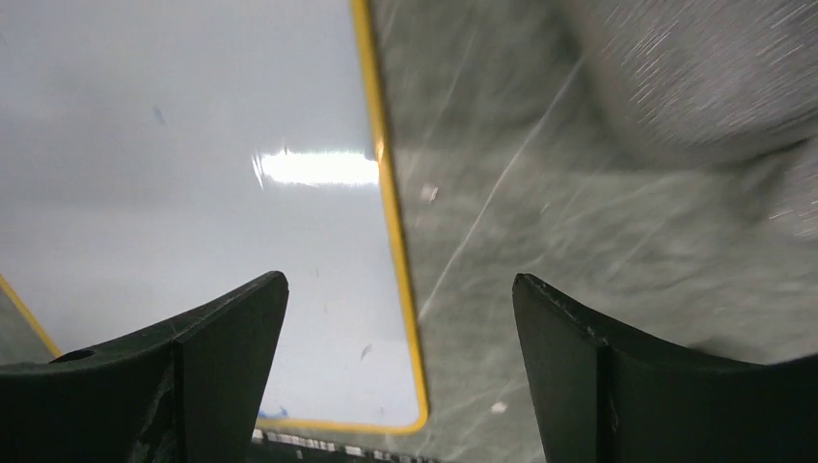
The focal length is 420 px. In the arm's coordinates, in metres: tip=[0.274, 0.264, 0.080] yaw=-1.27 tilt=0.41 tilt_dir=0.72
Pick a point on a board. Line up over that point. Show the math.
Board: at (197, 166)
Spot straight below the gripper: (429, 204)
Offset right in the picture ~ -0.119 m
Offset up in the picture ~ 0.015 m
Picture right, in the arm's axes = (cos(yaw), sin(yaw)) = (cos(-1.27), sin(-1.27)) = (0.296, -0.955)
Picture up, in the arm's axes = (-sin(yaw), cos(yaw)) = (0.955, 0.296)
Move = offset right * picture right + offset up * picture up = -0.119 * (0.296, -0.955) + 0.015 * (0.955, 0.296) = (-0.021, 0.118) m
New position = tip + move = (0.274, 0.264) + (-0.021, 0.118) = (0.253, 0.382) m
Distance to move = sqrt((-0.021)**2 + 0.118**2) = 0.120 m
Lined up before moving (within 0.02 m)? 0.120 >= 0.02, so no
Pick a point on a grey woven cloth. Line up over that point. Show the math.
Grey woven cloth: at (702, 65)
Spot straight below the gripper: (429, 204)
Offset right in the picture ~ 0.102 m
Offset up in the picture ~ 0.068 m
Picture right, in the arm's axes = (cos(yaw), sin(yaw)) = (cos(-1.27), sin(-1.27)) = (0.296, -0.955)
Picture up, in the arm's axes = (-sin(yaw), cos(yaw)) = (0.955, 0.296)
Move = offset right * picture right + offset up * picture up = 0.102 * (0.296, -0.955) + 0.068 * (0.955, 0.296) = (0.095, -0.077) m
New position = tip + move = (0.274, 0.264) + (0.095, -0.077) = (0.369, 0.187) m
Distance to move = sqrt(0.095**2 + (-0.077)**2) = 0.122 m
Lined up before moving (within 0.02 m)? 0.122 >= 0.02, so no
